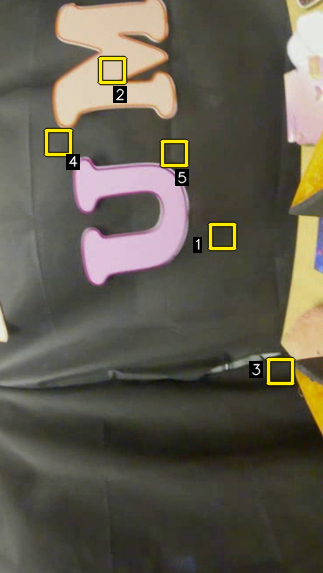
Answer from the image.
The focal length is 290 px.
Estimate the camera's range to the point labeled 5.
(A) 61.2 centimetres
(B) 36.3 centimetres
(A) 61.2 centimetres
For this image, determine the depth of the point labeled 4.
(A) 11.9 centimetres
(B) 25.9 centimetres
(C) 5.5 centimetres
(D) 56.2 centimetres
(D) 56.2 centimetres
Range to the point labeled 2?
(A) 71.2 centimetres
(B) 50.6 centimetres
(B) 50.6 centimetres
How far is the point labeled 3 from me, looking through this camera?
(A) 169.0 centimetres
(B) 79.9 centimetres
(B) 79.9 centimetres
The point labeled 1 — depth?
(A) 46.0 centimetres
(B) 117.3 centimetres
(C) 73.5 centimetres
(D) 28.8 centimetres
(C) 73.5 centimetres
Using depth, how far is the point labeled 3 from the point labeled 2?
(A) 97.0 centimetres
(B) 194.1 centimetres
(A) 97.0 centimetres
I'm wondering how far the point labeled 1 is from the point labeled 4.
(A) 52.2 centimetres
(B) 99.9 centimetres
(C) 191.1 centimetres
(A) 52.2 centimetres
